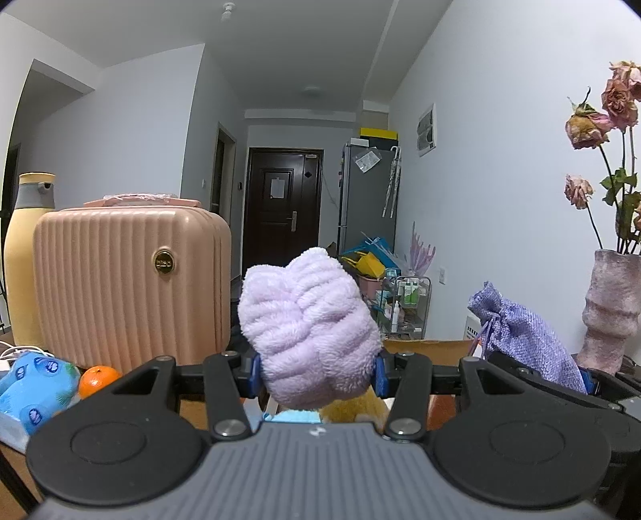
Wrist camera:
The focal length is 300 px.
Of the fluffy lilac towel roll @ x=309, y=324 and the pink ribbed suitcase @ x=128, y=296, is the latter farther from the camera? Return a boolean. True
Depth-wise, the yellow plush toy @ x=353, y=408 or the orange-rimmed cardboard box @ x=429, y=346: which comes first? Should be the yellow plush toy.
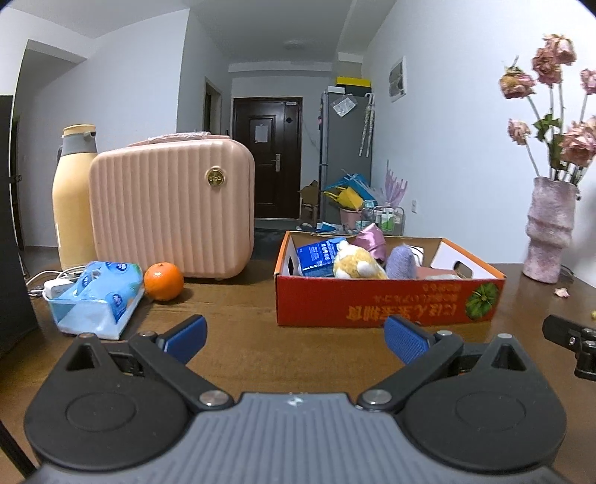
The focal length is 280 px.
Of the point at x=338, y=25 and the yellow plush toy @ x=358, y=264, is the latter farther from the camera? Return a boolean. False
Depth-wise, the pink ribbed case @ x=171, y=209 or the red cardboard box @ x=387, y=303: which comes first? Should be the red cardboard box.
